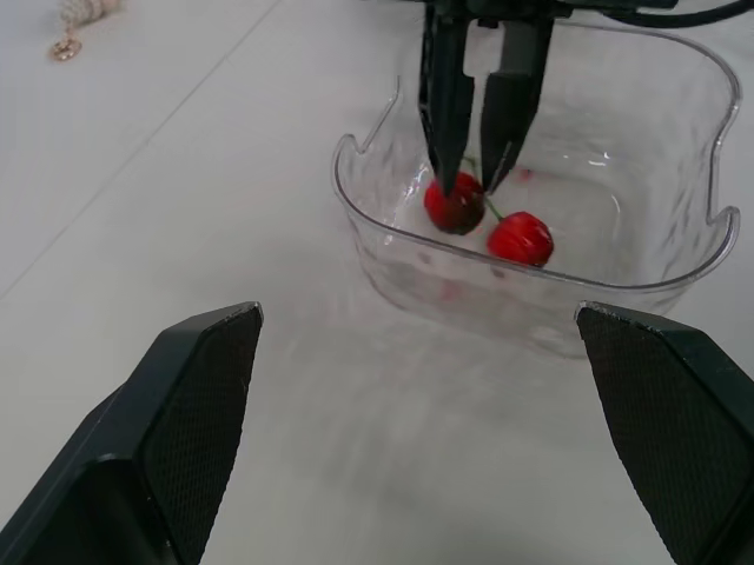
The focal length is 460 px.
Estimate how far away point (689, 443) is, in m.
0.066
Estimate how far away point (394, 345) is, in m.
0.223
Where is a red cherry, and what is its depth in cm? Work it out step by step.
Pixel: (522, 238)
Endpoints: (493, 230), (553, 245)
Apparent size = √((553 − 493)² + (245 − 230)²) = 62 px
Physical size ≈ 2.9 cm
Distance = focal length × physical size / apparent size = 460 × 2.9 / 62 = 21.5 cm
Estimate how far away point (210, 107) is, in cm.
34.2
